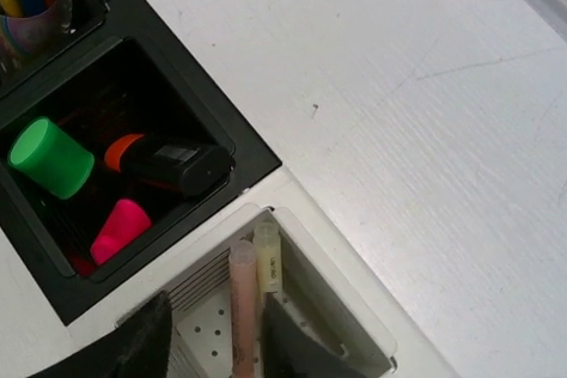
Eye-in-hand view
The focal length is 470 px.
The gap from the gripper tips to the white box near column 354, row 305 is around 0.055 m.
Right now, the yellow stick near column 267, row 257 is 0.050 m from the gripper tips.
